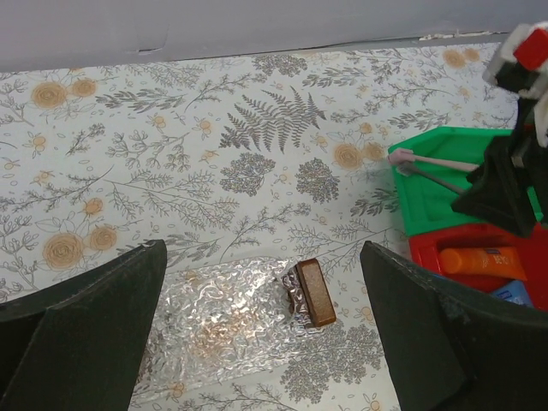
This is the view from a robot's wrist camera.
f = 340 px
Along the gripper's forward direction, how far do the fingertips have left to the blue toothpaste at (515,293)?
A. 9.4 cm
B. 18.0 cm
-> A. 9.4 cm
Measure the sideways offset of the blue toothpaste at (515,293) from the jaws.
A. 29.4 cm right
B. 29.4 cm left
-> A. 29.4 cm right
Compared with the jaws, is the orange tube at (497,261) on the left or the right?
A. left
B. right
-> B. right
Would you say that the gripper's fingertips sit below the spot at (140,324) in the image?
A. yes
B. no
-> B. no
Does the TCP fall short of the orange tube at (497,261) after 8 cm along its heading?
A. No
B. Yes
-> B. Yes
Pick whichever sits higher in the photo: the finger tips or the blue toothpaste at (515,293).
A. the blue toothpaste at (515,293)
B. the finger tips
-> B. the finger tips
